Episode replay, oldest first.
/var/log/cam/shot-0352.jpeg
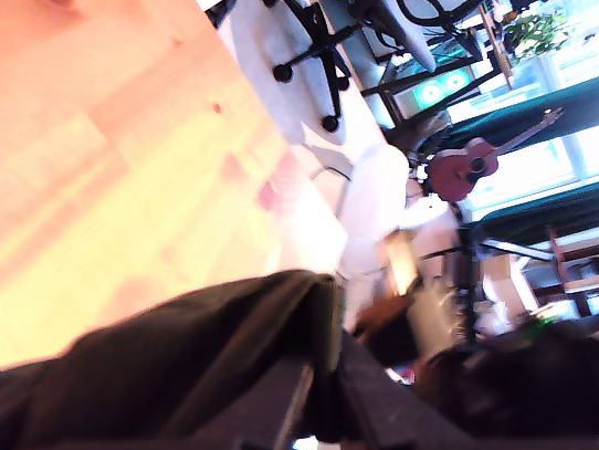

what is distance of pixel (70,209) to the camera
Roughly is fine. 30cm
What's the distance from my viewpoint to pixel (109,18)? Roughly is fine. 38cm
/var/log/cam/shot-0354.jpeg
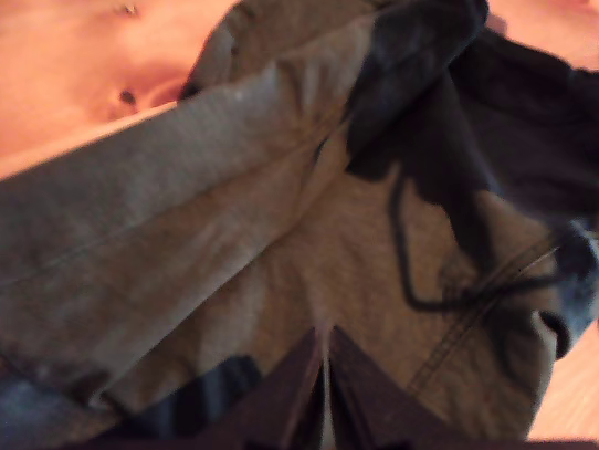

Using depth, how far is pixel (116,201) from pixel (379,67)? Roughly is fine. 13cm
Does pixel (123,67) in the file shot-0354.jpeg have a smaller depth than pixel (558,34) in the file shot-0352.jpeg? yes
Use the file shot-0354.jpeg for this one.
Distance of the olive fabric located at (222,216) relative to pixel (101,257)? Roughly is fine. 4cm
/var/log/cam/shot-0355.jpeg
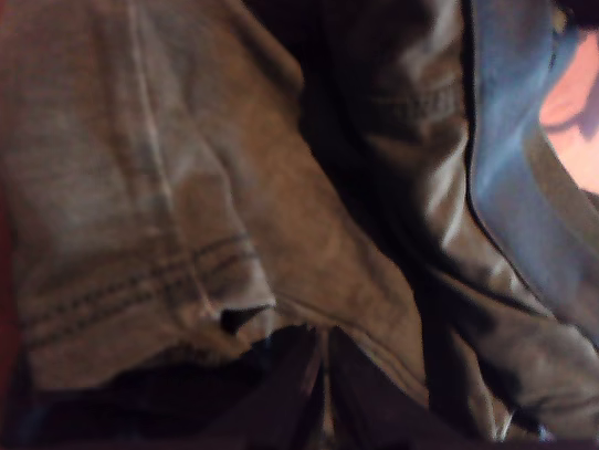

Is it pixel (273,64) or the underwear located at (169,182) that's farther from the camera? pixel (273,64)
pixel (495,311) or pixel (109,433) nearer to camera pixel (109,433)
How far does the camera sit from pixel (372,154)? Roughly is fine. 14cm
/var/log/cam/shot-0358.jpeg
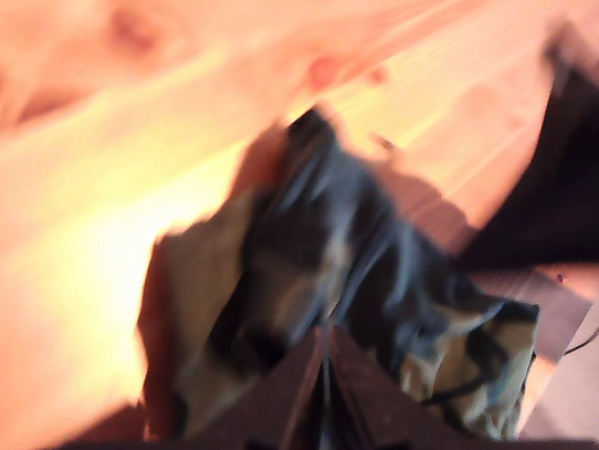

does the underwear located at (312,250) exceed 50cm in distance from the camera no
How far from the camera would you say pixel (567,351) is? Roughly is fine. 34cm
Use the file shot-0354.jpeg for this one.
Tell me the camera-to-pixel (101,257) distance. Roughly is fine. 17cm
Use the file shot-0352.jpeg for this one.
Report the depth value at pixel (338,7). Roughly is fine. 347cm
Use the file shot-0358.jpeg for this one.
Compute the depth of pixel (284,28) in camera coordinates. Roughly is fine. 29cm
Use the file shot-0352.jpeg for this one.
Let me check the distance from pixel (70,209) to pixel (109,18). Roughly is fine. 16cm
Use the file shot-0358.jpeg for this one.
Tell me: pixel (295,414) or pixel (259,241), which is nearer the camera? pixel (295,414)
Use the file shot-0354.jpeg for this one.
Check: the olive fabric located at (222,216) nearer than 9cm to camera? no
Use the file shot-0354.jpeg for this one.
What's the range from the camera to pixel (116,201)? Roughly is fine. 17cm
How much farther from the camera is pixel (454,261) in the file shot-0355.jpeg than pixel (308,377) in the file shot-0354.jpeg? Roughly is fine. 5cm
